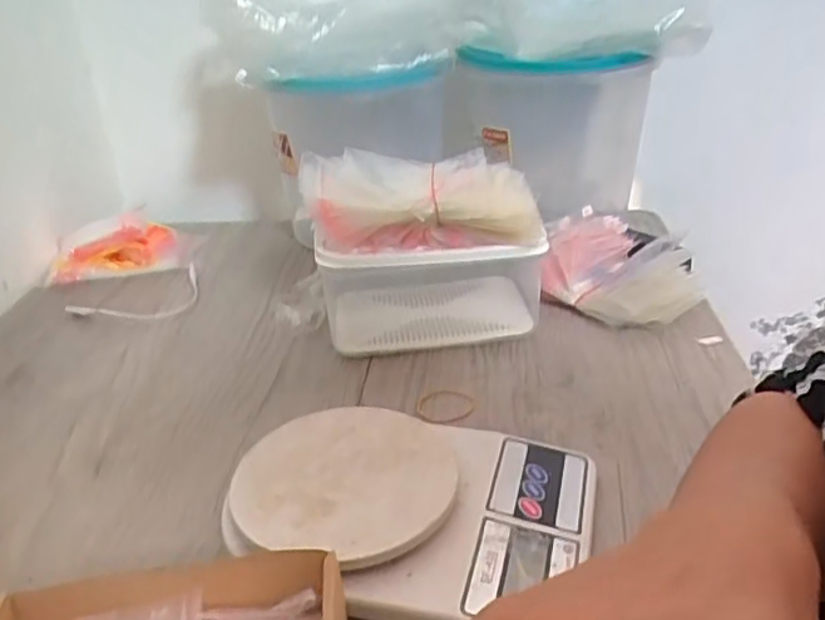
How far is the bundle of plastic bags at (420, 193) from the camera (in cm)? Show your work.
Opposite edges: (303, 199), (536, 200)
True size ≈ 19.0 cm
Size in the image = √((536 − 303)² + (200 − 199)²) = 233 px
Focal length ≈ 740 px
Distance = focal length × true size / size in the image = 740 × 19.0 / 233 = 60.3 cm
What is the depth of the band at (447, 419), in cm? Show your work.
Opposite edges: (415, 406), (476, 406)
True size ≈ 4.6 cm
Size in the image = 476 − 415 = 61 px
Distance = focal length × true size / size in the image = 740 × 4.6 / 61 = 55.8 cm
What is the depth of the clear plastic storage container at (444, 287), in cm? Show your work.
Opposite edges: (322, 291), (539, 298)
True size ≈ 19.3 cm
Size in the image = √((539 − 322)² + (298 − 291)²) = 217 px
Distance = focal length × true size / size in the image = 740 × 19.3 / 217 = 65.8 cm
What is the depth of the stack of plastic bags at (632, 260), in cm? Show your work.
Opposite edges: (542, 289), (701, 289)
True size ≈ 14.8 cm
Size in the image = 701 − 542 = 159 px
Distance = focal length × true size / size in the image = 740 × 14.8 / 159 = 68.9 cm
